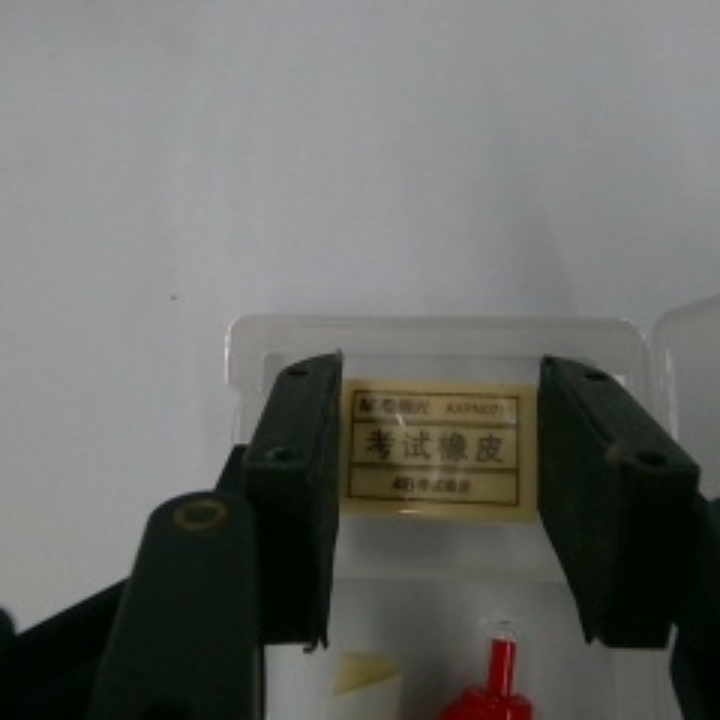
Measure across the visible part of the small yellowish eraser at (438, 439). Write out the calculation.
Real span ≈ 1.9 cm
Opposite edges: (436, 518), (441, 386)
Span in the image = sqrt((441 - 436)^2 + (518 - 386)^2) = 132 px
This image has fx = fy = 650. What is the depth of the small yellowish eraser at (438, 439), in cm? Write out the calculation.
Depth = focal length * real span / span in the image = 650 * 1.9 / 132 = 9.4 cm
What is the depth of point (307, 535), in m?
0.072
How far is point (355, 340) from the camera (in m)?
0.134
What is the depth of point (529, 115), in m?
0.145
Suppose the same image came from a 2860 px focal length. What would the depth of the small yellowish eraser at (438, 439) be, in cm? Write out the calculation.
Depth = focal length * real span / span in the image = 2860 * 1.9 / 132 = 41.2 cm
